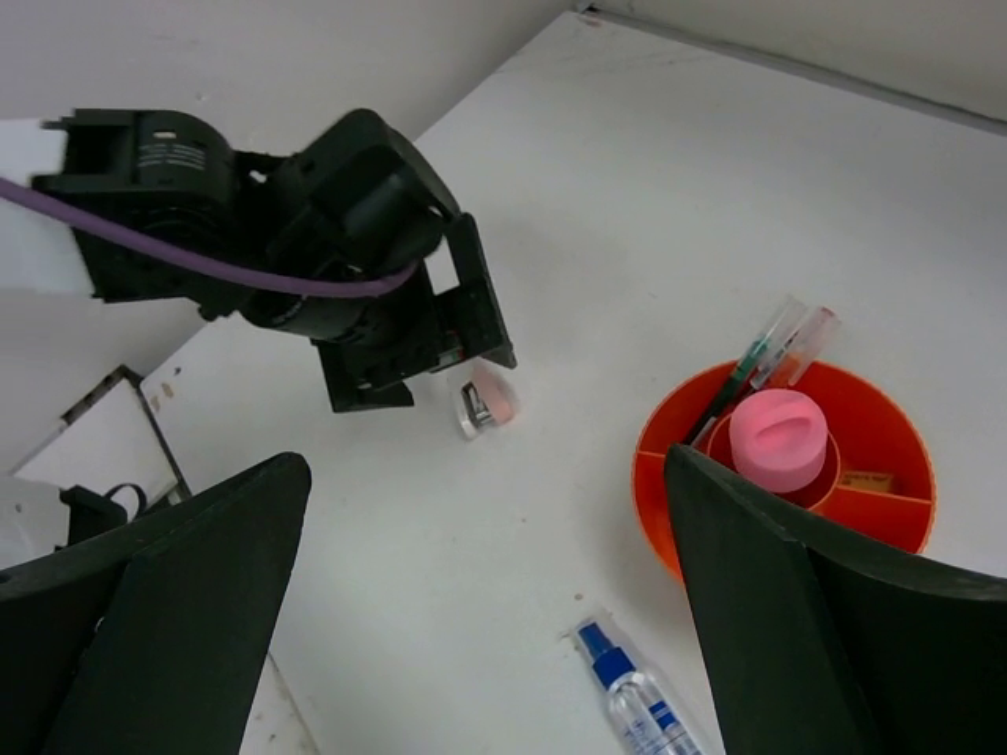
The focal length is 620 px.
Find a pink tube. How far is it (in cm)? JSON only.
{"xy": [782, 438], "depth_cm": 27.3}
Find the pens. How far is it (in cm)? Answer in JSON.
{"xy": [771, 349], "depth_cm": 34.5}
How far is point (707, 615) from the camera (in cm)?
11.9
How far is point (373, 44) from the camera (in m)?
0.703
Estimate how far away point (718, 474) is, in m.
0.120
